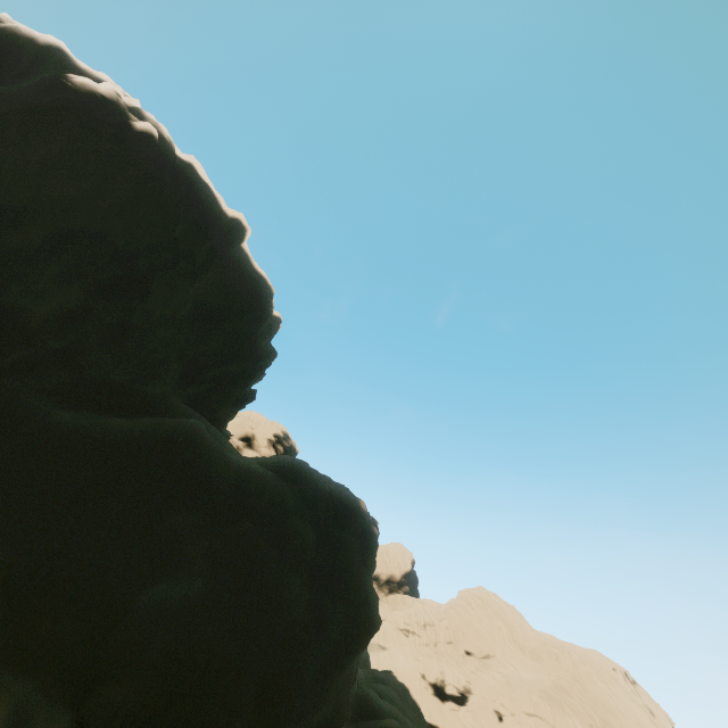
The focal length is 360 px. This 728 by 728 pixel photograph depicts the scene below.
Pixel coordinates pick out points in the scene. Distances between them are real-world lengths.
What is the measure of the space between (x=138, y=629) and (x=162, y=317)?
20.0 m

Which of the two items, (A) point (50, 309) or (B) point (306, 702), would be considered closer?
(B) point (306, 702)

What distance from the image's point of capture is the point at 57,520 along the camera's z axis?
54.4 ft

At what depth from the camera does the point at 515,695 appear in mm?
52094

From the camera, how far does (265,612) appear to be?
1702cm

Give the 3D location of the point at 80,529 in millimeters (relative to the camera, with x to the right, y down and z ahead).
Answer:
(-13035, 7602, 16719)

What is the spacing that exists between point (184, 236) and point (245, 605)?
25276mm

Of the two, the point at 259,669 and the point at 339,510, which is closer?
the point at 259,669

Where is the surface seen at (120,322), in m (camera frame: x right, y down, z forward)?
(-15.76, -2.68, 23.52)

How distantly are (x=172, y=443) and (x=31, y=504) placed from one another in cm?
683

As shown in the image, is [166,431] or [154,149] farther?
[154,149]

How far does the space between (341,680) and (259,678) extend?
593cm

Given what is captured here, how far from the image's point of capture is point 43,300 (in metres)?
22.1

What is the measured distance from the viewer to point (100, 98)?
2164cm

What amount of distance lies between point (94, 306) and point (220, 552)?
16.8 meters

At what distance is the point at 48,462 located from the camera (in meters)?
17.5

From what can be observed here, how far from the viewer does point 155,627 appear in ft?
50.9

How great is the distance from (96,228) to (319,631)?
26.5m

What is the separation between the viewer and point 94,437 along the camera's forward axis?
1980 centimetres

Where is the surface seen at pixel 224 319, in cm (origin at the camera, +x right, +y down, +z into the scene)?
(-1303, -420, 3403)

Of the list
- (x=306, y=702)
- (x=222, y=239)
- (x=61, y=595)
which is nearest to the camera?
(x=61, y=595)

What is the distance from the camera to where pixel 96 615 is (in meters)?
15.5

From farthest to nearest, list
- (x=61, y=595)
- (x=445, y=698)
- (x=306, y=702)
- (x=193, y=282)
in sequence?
(x=445, y=698) > (x=193, y=282) > (x=306, y=702) > (x=61, y=595)
